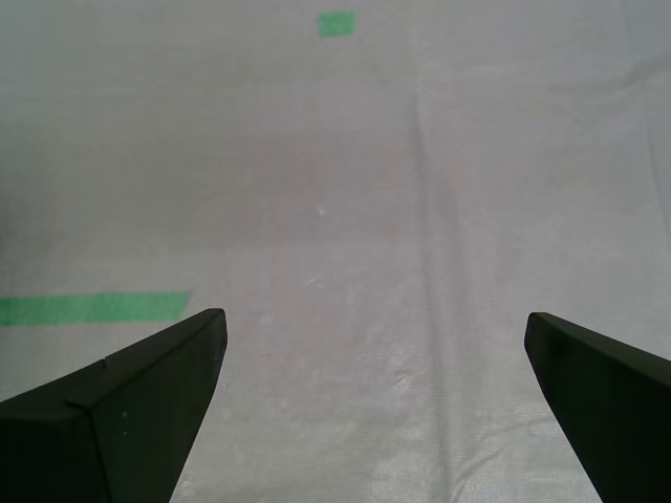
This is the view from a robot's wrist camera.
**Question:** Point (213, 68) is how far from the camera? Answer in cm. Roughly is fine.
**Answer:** Approximately 31 centimetres

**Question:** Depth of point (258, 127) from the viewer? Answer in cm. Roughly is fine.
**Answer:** Approximately 30 centimetres

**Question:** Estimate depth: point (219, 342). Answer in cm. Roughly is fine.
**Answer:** Approximately 10 centimetres

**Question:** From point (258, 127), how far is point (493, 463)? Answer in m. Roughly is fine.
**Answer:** Approximately 0.28 metres

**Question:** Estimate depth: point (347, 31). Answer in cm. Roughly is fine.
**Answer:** Approximately 32 centimetres

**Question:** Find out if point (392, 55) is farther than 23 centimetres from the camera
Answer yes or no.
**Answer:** Yes

